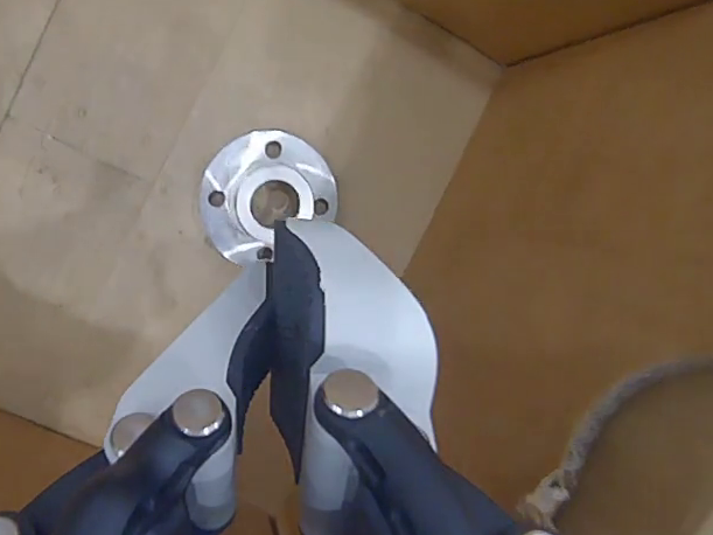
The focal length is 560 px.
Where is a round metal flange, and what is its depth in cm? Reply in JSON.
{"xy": [263, 181], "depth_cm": 20.8}
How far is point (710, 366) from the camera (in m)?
0.10
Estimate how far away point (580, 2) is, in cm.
16.8
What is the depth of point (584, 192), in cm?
15.8
